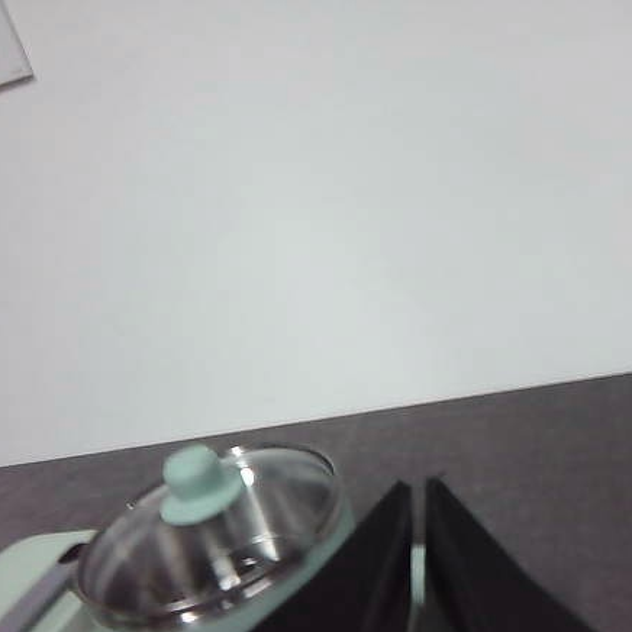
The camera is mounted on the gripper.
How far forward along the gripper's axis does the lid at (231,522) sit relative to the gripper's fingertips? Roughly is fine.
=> 22 cm.
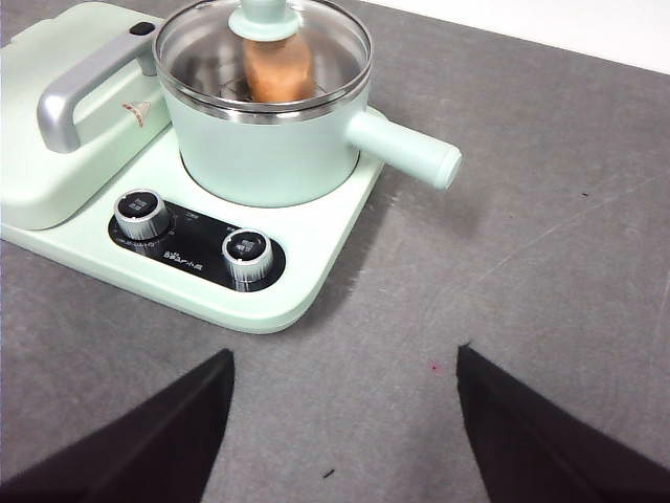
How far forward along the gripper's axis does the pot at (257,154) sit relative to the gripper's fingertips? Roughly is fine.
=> 22 cm.
